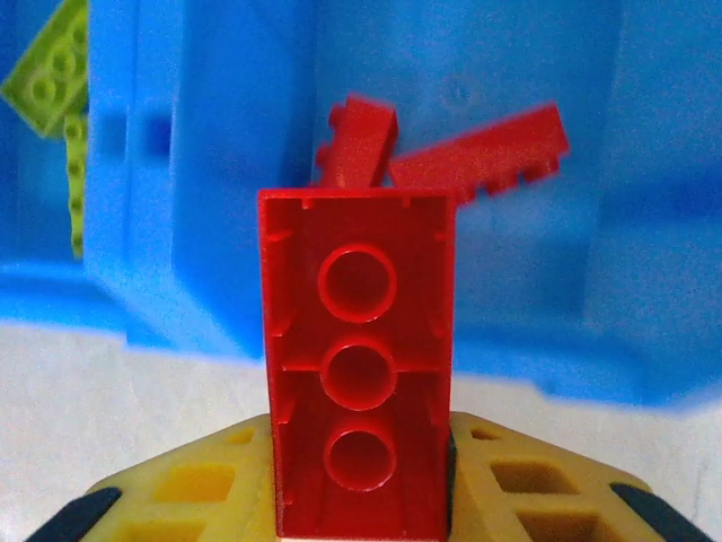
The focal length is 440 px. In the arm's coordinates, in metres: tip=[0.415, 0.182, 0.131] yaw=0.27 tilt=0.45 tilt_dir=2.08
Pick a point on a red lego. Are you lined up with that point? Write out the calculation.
Red lego: at (355, 361)
Spot straight below the gripper: (362, 439)
Gap right in the picture ≈ 0.001 m
Gap up in the picture ≈ 0.021 m
Picture right, in the arm's axes = (cos(yaw), sin(yaw)) = (cos(0.27), sin(0.27)) = (0.964, 0.267)
Picture up, in the arm's axes = (-sin(yaw), cos(yaw)) = (-0.267, 0.964)
Move = gap right × picture right + gap up × picture up = 0.001 × (0.964, 0.267) + 0.021 × (-0.267, 0.964) = (-0.005, 0.021) m
Target = tip + move = (0.415, 0.182) + (-0.005, 0.021) = (0.410, 0.203) m
Length of the move = √((-0.005)² + 0.021²) = 0.022 m
Lined up (within 0.02 m)? 0.022 ≥ 0.02, so no
